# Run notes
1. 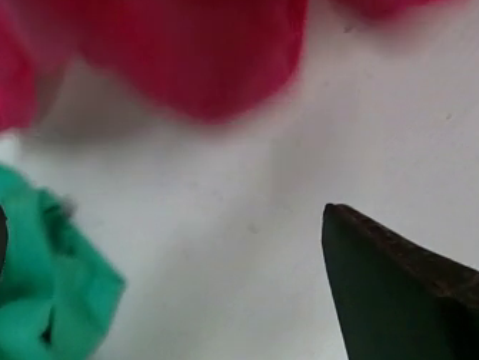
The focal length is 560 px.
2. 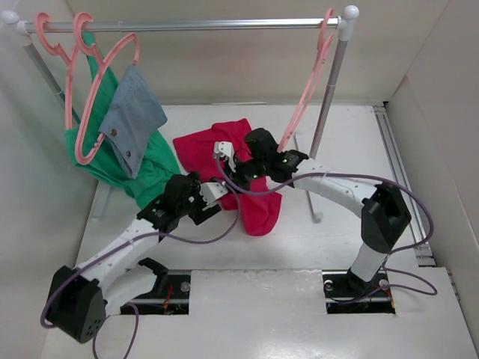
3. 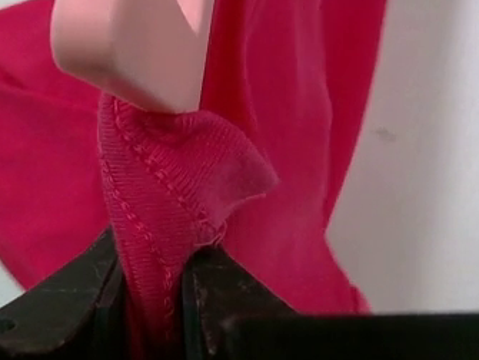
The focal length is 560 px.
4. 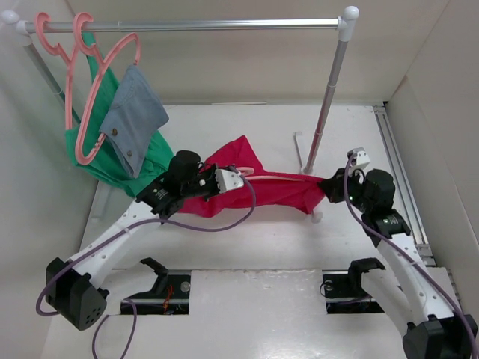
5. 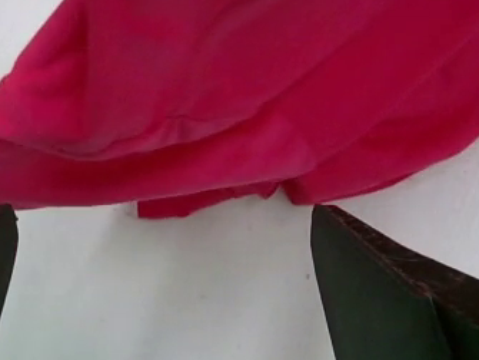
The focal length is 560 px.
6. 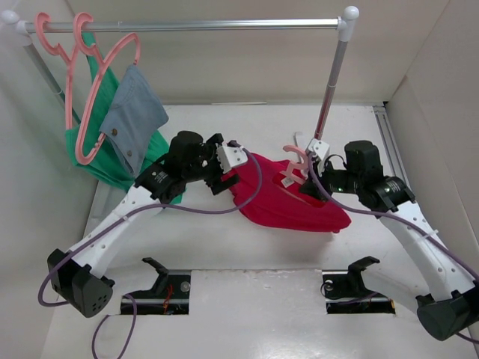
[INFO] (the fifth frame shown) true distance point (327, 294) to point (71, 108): 3.3in
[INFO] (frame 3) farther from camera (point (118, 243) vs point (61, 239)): Point (61, 239)
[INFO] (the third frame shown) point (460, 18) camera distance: 11.9in
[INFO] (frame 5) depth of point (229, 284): 15.1in
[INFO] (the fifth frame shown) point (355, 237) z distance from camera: 4.6in
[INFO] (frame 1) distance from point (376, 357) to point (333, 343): 4.5in
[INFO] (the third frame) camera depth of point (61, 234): 14.0in
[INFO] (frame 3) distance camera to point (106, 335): 2.8in
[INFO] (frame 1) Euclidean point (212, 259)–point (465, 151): 4.1in
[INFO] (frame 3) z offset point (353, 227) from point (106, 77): 9.5in
